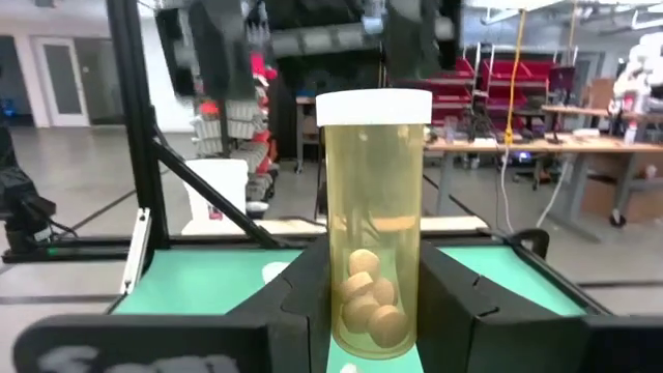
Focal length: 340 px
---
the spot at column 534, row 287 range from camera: 1.9 feet.
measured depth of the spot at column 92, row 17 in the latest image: 14.4 feet.
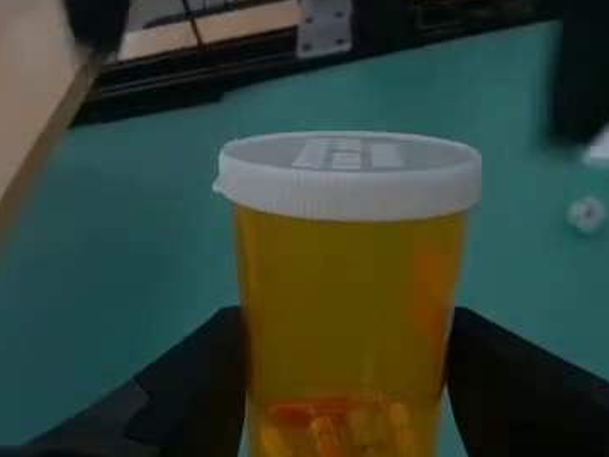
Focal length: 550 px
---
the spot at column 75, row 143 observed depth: 1.7 feet.
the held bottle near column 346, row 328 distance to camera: 0.3 feet.
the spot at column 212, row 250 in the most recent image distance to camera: 1.3 feet.
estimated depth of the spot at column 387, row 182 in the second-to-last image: 0.2 feet.
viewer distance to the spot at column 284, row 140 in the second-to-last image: 14.8 feet.
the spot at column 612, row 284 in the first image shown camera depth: 6.9 feet.
